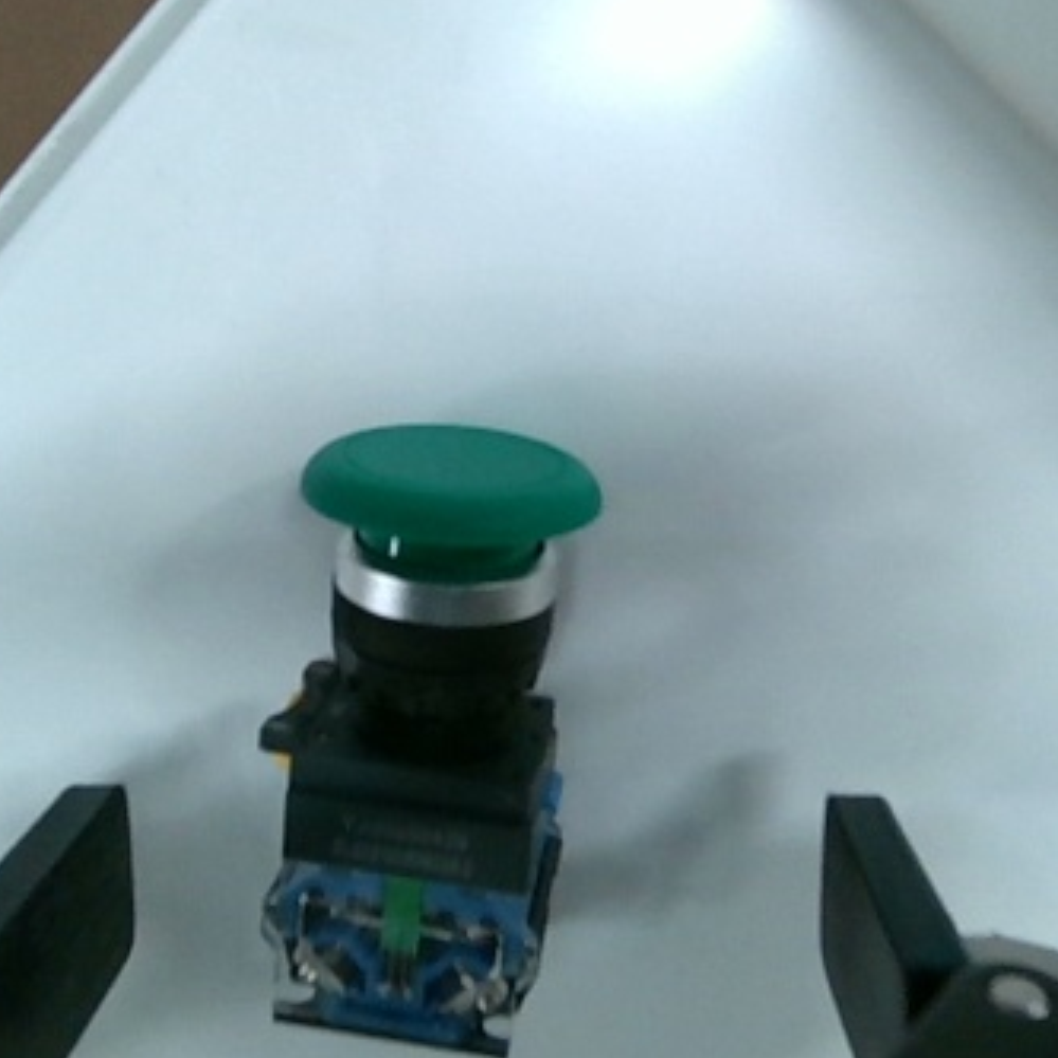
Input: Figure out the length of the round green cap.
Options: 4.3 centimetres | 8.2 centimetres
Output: 4.3 centimetres
